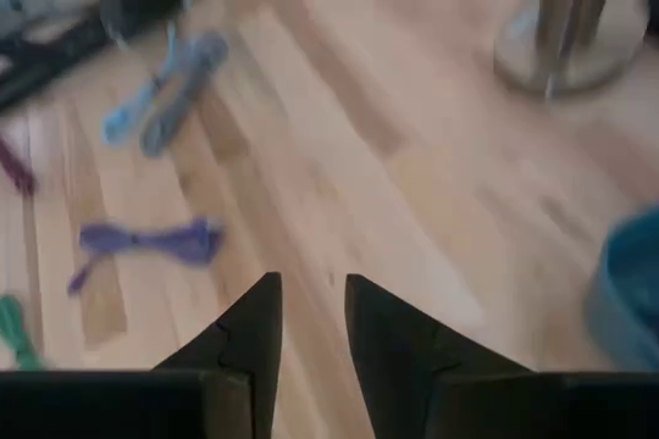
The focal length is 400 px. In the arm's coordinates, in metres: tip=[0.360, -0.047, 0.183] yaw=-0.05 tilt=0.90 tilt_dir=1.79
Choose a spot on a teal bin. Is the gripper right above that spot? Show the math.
Teal bin: at (624, 333)
Spot straight below the gripper: (380, 374)
Offset right in the image ≈ 0.120 m
Offset up in the image ≈ 0.006 m
Image right, in the arm's axes = (cos(yaw), sin(yaw)) = (cos(-0.05), sin(-0.05)) = (0.999, -0.050)
Image up, in the arm's axes = (-sin(yaw), cos(yaw)) = (0.050, 0.999)
Move = offset right × image right + offset up × image up = 0.120 × (0.999, -0.050) + 0.006 × (0.050, 0.999) = (0.120, 0.000) m
Goal = tip + move = (0.360, -0.047) + (0.120, 0.000) = (0.480, -0.047) m
Length of the move = √(0.120² + 0.000²) = 0.120 m
Lined up (within 0.02 m)? 0.120 ≥ 0.02, so no
